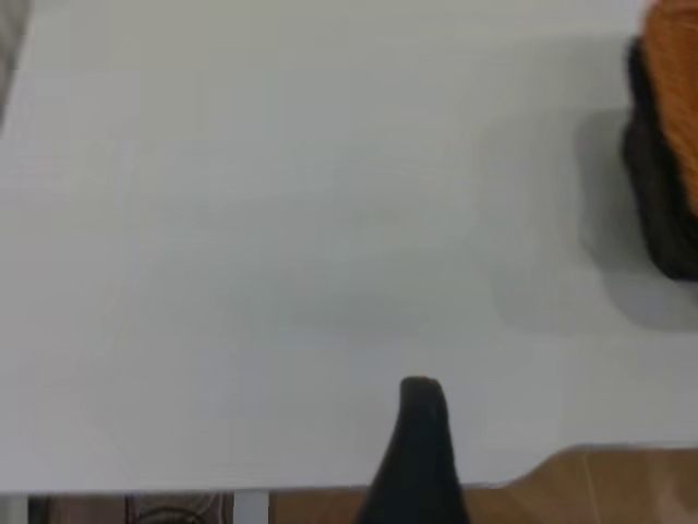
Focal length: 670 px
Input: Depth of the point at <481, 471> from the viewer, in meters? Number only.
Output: 0.461
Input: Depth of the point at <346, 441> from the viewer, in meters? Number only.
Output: 0.469
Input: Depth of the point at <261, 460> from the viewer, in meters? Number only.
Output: 0.463
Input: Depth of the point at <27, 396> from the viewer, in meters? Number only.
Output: 0.482
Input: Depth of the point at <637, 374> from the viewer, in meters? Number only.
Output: 0.491
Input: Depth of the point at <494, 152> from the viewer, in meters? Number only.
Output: 0.577
